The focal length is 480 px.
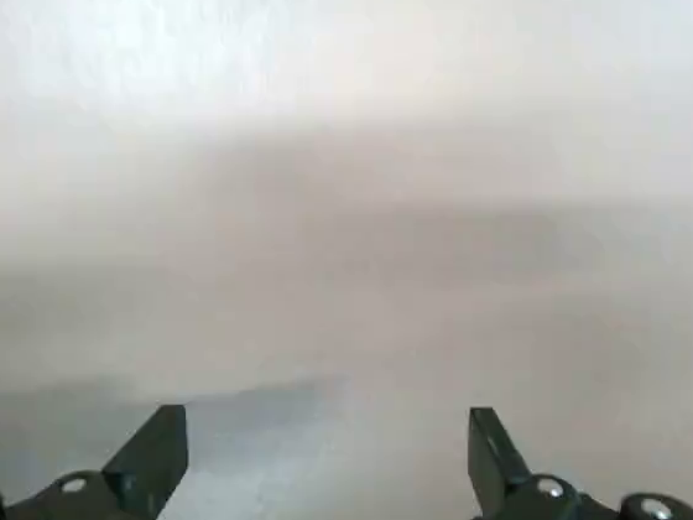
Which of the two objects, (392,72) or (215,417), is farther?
(215,417)

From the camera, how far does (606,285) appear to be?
0.653 ft

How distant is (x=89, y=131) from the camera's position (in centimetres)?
18.2

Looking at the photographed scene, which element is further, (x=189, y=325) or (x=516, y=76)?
(x=189, y=325)

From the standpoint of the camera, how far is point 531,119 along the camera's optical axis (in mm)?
180

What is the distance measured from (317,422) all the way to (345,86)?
0.144m

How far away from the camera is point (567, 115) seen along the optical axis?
0.590ft

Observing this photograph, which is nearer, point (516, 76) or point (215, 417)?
point (516, 76)

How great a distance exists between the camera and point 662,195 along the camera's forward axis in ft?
0.618

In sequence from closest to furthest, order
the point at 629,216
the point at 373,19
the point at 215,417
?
the point at 373,19, the point at 629,216, the point at 215,417

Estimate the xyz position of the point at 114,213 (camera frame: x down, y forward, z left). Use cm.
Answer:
(-1.8, 19.1, 9.2)

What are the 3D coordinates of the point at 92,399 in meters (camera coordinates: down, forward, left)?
(0.062, 0.214, 0.113)

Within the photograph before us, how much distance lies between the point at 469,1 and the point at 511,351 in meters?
0.140

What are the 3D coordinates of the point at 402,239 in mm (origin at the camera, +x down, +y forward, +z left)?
(-8, 193, -23)

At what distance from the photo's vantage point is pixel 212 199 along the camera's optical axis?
0.189 m

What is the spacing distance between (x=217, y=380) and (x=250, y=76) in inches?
5.00

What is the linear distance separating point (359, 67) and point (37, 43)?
0.116 meters

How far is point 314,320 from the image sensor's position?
20.3cm

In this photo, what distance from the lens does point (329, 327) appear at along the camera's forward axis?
8.03 inches

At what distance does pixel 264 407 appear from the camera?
21.5 centimetres

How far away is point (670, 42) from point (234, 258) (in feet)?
0.604

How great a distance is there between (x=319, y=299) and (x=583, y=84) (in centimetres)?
13.1

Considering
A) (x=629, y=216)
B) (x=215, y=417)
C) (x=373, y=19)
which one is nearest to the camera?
(x=373, y=19)
